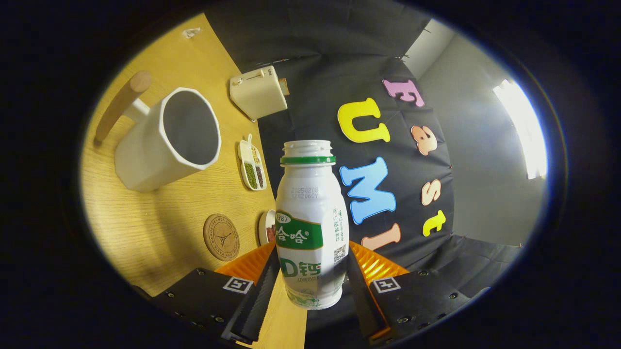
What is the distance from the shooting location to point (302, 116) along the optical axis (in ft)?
3.039

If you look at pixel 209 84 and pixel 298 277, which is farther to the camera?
pixel 209 84

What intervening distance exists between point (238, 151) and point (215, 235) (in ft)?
1.115

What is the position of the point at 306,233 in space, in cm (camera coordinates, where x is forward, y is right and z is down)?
(9.2, -0.5, 3.7)

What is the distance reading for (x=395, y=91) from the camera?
0.985 meters

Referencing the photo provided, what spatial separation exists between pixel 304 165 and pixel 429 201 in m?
1.215

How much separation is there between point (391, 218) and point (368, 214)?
0.174m

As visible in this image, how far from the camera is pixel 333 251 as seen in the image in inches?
3.91

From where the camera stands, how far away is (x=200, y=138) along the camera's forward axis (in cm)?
13.6

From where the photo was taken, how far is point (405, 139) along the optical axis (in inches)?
37.60

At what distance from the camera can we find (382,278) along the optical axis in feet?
0.243

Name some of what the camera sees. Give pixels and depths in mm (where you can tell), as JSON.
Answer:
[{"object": "wooden table", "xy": [145, 228]}, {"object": "bottle", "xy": [311, 228], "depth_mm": 92}]

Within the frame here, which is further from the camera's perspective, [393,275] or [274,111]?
[274,111]

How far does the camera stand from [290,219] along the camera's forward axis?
0.094 meters

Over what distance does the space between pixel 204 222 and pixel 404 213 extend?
106.1 cm

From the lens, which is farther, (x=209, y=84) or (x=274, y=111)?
(x=274, y=111)

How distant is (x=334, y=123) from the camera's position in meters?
0.935

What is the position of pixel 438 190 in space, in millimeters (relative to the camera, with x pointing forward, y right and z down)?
(950, 957, 84)
